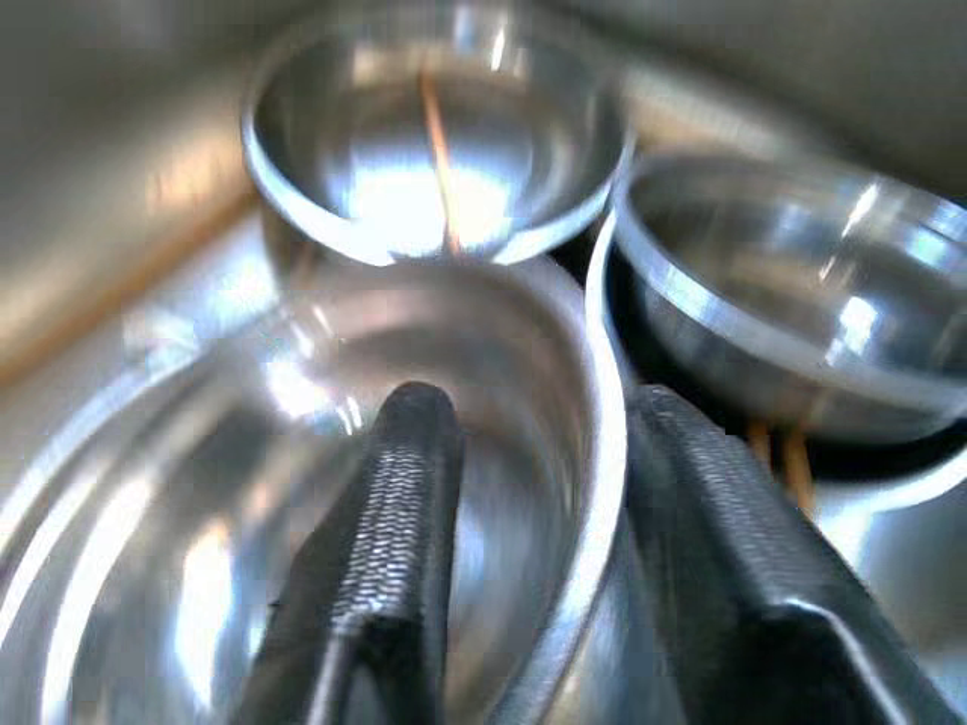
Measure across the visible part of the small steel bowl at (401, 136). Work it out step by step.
Actual size: about 17.9 cm
Edge pixels: (244, 140), (629, 131)
Size in pixels = sqrt((629 - 244)^2 + (140 - 131)^2) = 385 px
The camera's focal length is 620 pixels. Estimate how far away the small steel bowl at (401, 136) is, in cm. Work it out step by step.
Distance = focal length * actual size / size in pixels = 620 * 17.9 / 385 = 28.8 cm
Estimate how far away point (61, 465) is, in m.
0.152
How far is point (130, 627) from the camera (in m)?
0.142
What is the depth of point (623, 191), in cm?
24.0
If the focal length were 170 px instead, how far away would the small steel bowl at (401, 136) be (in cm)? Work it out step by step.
Distance = focal length * actual size / size in pixels = 170 * 17.9 / 385 = 7.9 cm
